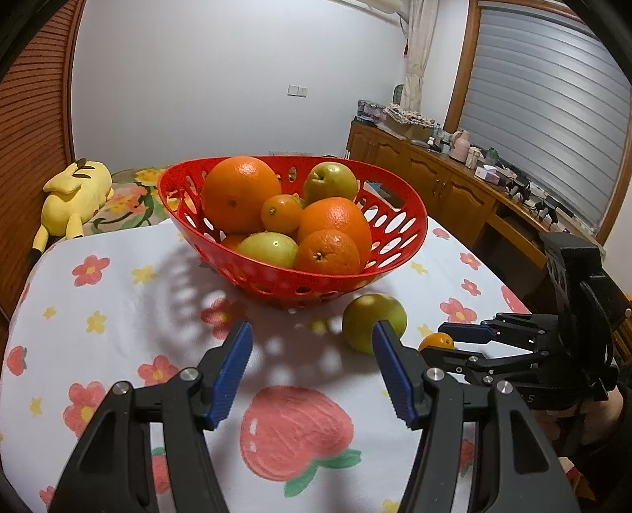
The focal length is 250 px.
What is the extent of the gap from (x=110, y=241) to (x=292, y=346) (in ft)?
0.860

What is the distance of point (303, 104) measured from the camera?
6.028 feet

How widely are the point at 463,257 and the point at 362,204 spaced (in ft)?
0.695

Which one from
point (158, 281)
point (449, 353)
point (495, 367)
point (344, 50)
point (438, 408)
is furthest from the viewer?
point (344, 50)

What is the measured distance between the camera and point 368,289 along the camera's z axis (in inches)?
10.52

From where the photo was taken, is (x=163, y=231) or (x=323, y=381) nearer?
(x=323, y=381)

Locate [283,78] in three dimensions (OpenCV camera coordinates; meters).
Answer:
(-0.253, -1.419, 1.618)

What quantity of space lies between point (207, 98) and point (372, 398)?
6.689 ft

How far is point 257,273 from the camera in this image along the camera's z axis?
0.135m

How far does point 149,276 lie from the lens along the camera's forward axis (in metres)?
0.215

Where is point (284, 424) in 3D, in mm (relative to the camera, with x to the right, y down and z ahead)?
(-21, 113, 140)

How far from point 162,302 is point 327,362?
0.156 metres

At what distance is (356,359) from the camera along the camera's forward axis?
0.194m

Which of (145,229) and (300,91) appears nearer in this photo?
(145,229)

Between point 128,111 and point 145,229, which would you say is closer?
point 145,229

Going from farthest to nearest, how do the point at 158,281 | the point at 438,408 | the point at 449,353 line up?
the point at 158,281 → the point at 449,353 → the point at 438,408

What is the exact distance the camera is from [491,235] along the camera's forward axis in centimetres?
127.0

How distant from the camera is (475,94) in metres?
1.353

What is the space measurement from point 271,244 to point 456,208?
1474 millimetres

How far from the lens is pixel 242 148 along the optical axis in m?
1.886

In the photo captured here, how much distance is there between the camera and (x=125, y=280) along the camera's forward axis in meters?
0.202

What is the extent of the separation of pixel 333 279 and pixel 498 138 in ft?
6.458

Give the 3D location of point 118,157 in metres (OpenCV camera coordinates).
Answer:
(-1.551, -0.795, 1.402)
